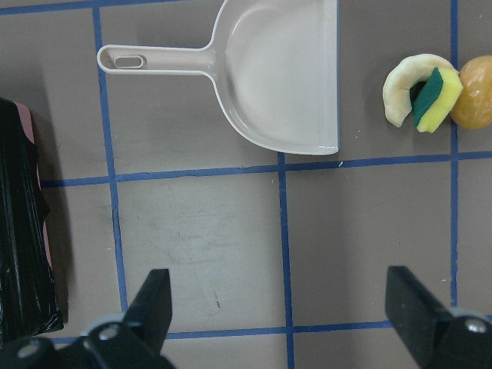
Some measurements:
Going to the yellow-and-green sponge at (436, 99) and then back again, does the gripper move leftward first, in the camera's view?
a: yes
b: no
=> b
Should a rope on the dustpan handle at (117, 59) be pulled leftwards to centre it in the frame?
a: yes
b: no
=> b
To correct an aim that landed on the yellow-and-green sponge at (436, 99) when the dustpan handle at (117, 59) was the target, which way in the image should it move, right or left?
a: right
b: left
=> b
